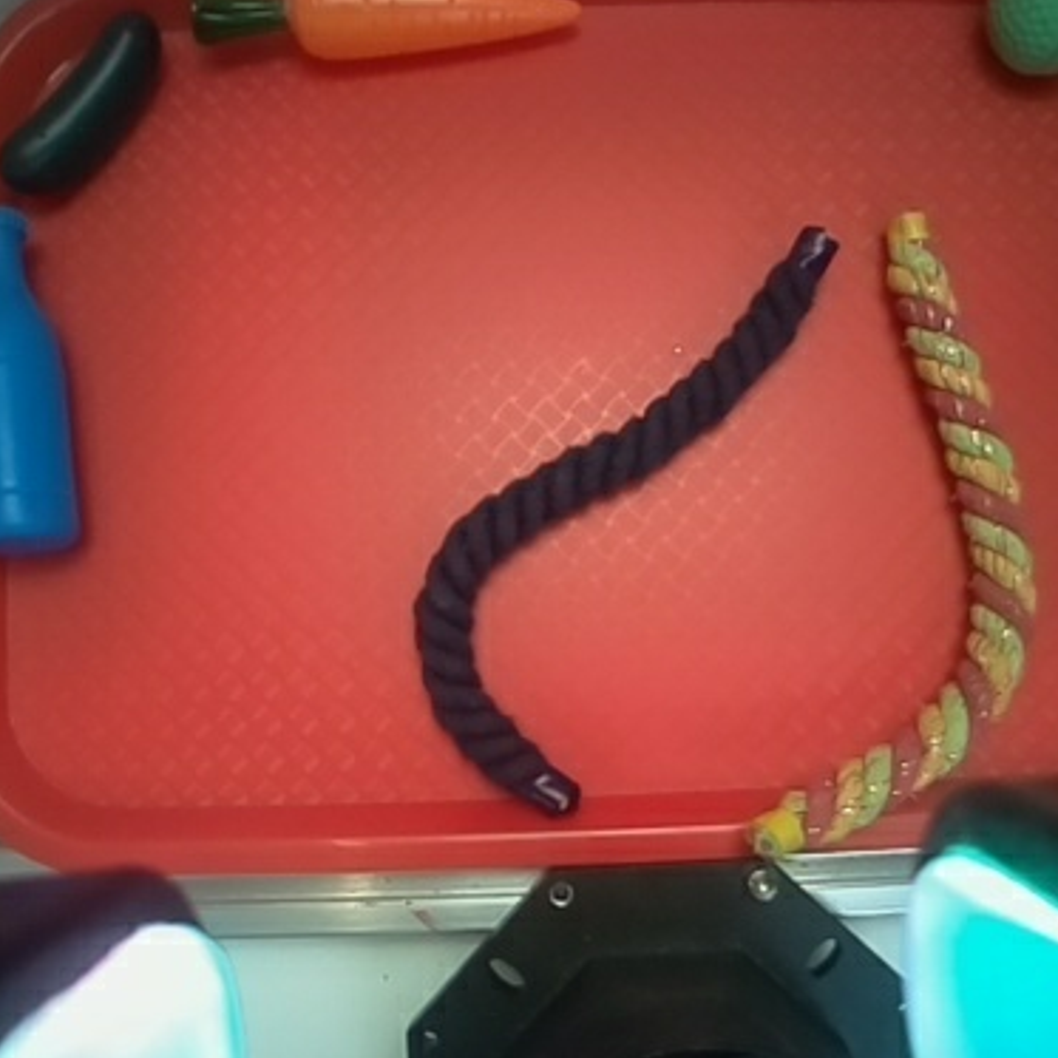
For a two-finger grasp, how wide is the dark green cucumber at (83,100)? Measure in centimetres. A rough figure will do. 3 cm
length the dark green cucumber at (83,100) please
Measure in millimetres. 71 mm
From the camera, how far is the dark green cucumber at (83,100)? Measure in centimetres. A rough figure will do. 29 cm
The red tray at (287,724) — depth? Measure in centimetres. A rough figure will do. 29 cm
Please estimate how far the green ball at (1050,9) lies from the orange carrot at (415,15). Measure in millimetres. 208 mm
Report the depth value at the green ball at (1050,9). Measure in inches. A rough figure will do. 11 in
